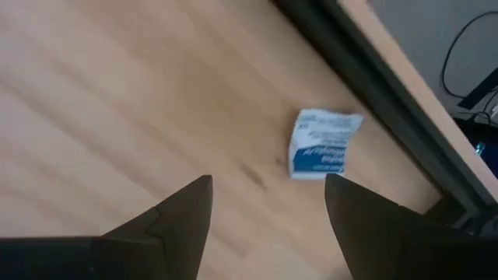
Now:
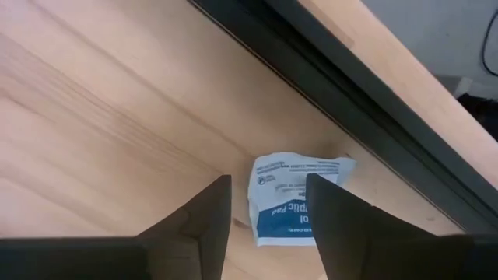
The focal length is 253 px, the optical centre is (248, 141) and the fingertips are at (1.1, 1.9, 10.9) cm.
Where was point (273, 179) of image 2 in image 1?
[308, 127]
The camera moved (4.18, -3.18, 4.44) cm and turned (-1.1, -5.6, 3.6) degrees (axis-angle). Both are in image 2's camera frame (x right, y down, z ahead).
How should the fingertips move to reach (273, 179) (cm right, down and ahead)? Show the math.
In image 1: (308, 127)
Lens distortion: small
With the camera's turn undone = (308, 127) rotated by (1.1, 5.6, -3.6) degrees = (334, 117)
Parallax in y = 117 - 179 = -62 px
Pixels from centre = 117 - 141 = -24 px
Depth = (focal length × move down - pixels from centre × move ahead) / parallax = (253 × (-3.18) - (-24) × 4.44) / (-62) = (-804.54 - (-106.56)) / (-62) = -697.98 / (-62) = 11.3 cm
Right of the camera = (x - centre x) × depth / focal length = (273 - 248) × 11.3 / 253 = 1.1 cm
Down from the camera = (y - centre y) × depth / focal length = (179 - 141) × 11.3 / 253 = 1.7 cm
Offset = (right, down, depth) - fingertips = (1.1, 1.7, 11.3) - (1.1, 1.9, 10.9) = (0.0, -0.2, 0.4) cm
Between the fingers? yes
